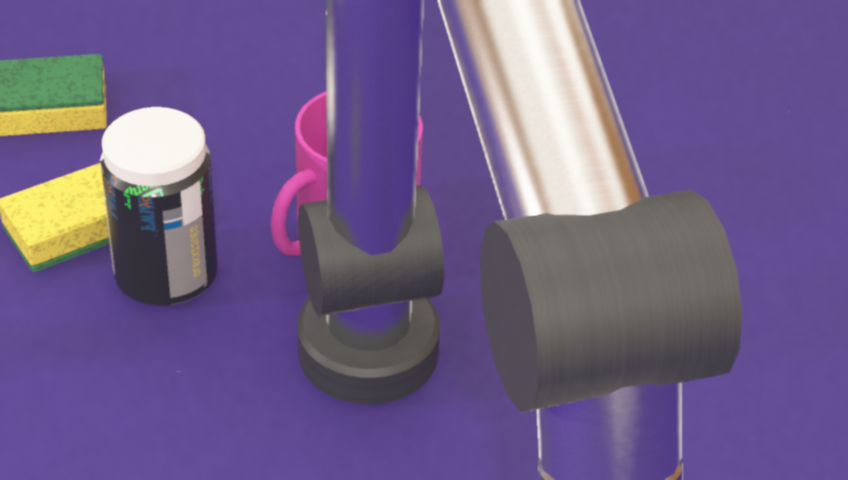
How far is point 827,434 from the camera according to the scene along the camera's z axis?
1.189 metres

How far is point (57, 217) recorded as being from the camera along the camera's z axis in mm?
1276

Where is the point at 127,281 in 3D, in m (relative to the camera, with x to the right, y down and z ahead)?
(-0.209, 0.029, 1.242)

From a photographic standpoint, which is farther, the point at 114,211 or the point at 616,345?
the point at 114,211

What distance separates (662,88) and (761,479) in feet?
1.349

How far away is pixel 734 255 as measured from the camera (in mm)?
1313

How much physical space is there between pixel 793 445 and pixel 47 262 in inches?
21.33

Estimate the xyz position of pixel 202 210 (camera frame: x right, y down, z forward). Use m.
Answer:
(-0.152, -0.020, 1.210)

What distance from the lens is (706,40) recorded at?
150.7 cm

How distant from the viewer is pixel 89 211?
4.204 ft

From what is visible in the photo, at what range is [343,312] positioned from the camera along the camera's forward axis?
1.164m

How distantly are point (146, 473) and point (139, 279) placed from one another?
15.3 cm

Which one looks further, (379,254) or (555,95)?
(379,254)

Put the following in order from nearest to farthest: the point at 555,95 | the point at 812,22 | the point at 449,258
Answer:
the point at 555,95 < the point at 449,258 < the point at 812,22

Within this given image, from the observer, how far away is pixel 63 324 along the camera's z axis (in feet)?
4.065

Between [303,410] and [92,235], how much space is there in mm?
220

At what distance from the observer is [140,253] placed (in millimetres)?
1214
